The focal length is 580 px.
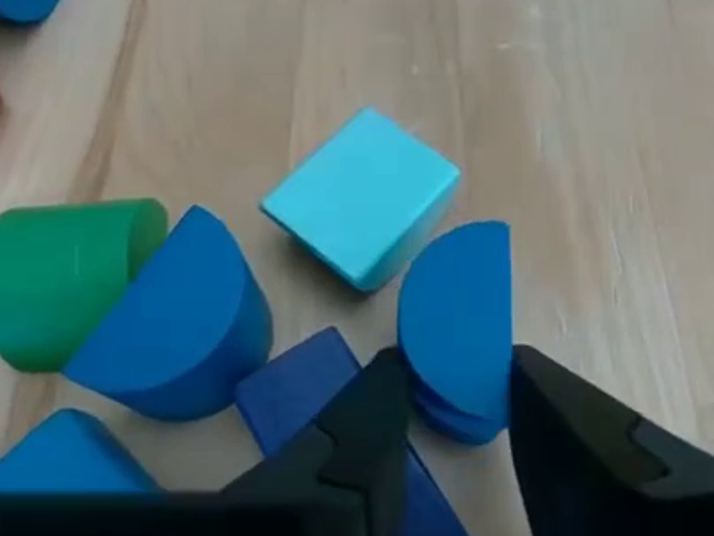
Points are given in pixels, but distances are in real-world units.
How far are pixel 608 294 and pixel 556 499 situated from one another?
0.072 meters

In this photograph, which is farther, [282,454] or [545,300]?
[545,300]

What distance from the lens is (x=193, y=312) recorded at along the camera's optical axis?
0.348 feet

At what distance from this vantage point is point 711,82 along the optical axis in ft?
0.524

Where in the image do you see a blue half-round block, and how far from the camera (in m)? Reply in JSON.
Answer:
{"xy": [460, 324], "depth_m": 0.101}

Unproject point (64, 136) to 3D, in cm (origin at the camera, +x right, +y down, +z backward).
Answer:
(-7.8, -3.5, -16.0)

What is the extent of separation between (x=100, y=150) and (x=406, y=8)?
0.098 meters

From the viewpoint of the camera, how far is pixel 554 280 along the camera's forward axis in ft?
0.449

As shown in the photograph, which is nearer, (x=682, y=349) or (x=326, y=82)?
(x=682, y=349)

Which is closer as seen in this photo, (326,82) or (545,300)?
(545,300)

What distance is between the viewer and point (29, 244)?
126 mm

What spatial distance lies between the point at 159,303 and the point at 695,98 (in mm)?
152

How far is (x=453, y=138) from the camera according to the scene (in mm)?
155

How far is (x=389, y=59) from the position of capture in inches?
6.58

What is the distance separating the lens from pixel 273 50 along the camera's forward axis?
0.170m

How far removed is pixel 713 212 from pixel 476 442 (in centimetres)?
8.8

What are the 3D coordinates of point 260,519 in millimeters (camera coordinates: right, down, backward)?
(-6, 16, -36)

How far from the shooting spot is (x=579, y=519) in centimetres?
6.8
